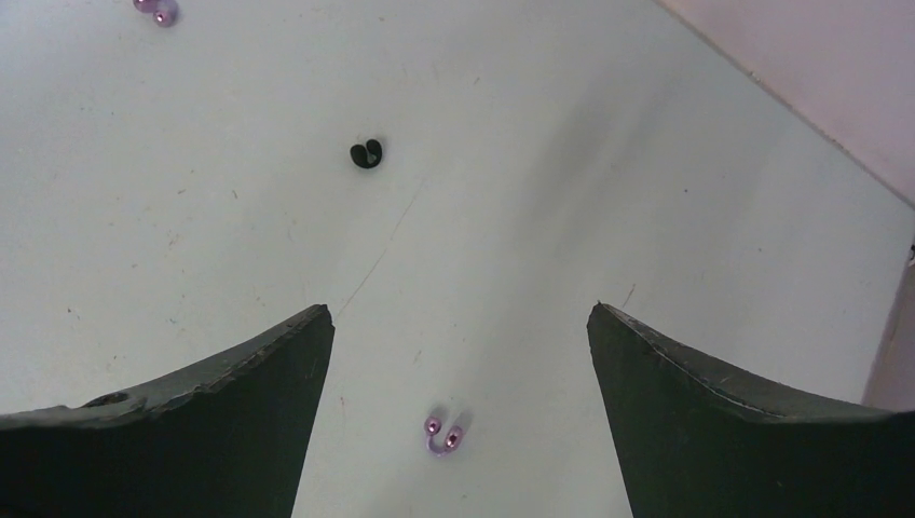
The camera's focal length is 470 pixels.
> Find: distance between gripper tips and the black earbud seen at (364, 153).
Distance is 26.4 centimeters.
> L/R offset to the lilac earbud seen at (433, 423) from the tips?
Should be 2.0 centimeters to the left.
> The lilac earbud seen at (433, 423) — how far ahead of the fingertips along the approach axis?
Roughly 4.2 centimeters ahead of the tips.
